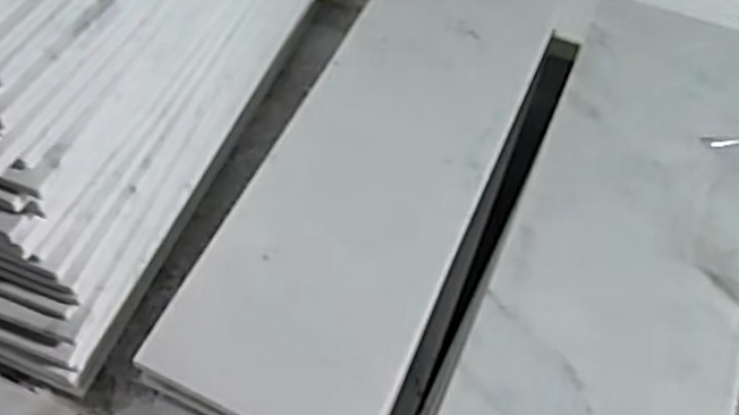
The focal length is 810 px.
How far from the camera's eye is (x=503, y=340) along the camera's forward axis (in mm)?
529

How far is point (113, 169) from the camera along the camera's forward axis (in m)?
0.49

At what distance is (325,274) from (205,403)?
0.12 meters

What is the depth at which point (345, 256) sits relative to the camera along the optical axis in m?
0.57

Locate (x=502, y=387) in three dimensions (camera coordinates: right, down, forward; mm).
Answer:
(77, 106, 510)

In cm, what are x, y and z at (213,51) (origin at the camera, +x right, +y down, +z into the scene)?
(-11.2, -11.2, 57.3)

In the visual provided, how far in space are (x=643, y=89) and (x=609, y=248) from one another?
167mm

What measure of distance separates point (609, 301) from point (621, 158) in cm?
12.2

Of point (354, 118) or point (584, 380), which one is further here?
point (354, 118)

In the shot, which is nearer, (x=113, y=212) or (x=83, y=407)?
(x=113, y=212)

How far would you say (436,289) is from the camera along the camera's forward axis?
567 millimetres

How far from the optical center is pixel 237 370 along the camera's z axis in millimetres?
519

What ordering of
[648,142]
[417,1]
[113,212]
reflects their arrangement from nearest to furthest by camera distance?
[113,212], [648,142], [417,1]

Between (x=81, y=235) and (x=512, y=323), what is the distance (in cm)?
27.4

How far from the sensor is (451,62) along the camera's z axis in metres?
0.68

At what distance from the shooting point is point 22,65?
0.37 meters

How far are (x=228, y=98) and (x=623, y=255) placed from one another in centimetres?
30.8

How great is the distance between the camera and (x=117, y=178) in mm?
495

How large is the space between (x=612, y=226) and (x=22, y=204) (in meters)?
0.39

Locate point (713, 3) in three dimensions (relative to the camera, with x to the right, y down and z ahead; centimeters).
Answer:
(34.6, -20.9, 87.6)

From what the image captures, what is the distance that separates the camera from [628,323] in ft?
1.79

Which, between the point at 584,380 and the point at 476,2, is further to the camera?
the point at 476,2

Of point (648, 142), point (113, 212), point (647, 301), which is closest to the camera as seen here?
point (113, 212)
